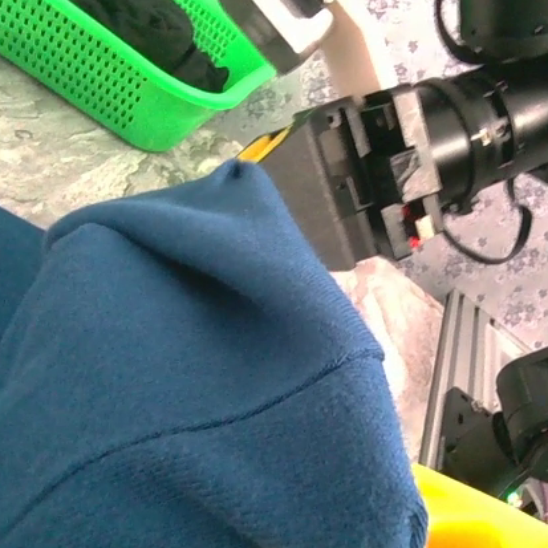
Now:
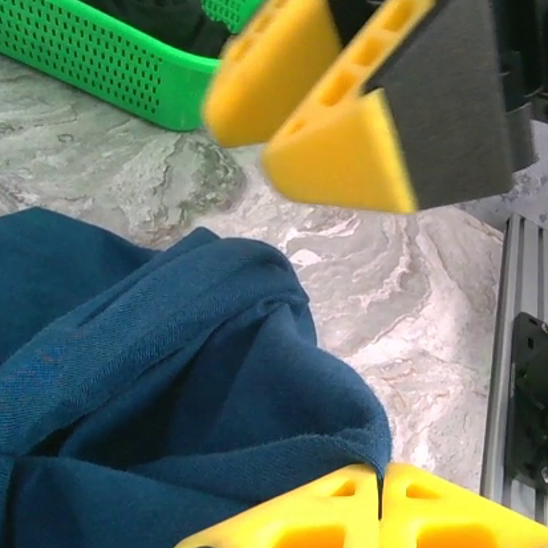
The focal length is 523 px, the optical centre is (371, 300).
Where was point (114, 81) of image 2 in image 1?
[89, 89]
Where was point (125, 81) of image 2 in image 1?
[101, 91]
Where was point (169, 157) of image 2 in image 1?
[131, 175]
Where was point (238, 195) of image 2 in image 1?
hidden
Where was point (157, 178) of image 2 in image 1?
[115, 194]
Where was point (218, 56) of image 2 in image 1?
[200, 87]
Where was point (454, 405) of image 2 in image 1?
hidden
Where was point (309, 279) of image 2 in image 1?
hidden
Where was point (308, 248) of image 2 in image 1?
hidden
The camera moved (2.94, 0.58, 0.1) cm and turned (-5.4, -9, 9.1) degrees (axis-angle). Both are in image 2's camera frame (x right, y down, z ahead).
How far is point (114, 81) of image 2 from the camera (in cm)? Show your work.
Match in image 1: (89, 89)
Lens distortion: small
With the camera's turn undone = (89, 89) rotated by (5.4, 9, -9.1) degrees = (147, 88)
Shift in x = 147 - 114 = 33 px
Pixels from centre = 147 - 371 = -224 px
Depth = (focal length · move right - pixels from centre · move ahead) / shift = (523 · 2.94 - (-224) · 0.1) / 33 = (1537.62 - (-22.4)) / 33 = 1560.02 / 33 = 47.3 cm
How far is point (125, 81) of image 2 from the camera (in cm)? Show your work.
Match in image 1: (101, 91)
Lens distortion: small
With the camera's turn undone = (101, 91) rotated by (5.4, 9, -9.1) degrees = (158, 87)
Shift in x = 158 - 125 = 33 px
Pixels from centre = 158 - 371 = -213 px
Depth = (focal length · move right - pixels from centre · move ahead) / shift = (523 · 2.94 - (-213) · 0.1) / 33 = (1537.62 - (-21.3)) / 33 = 1558.92 / 33 = 47.2 cm
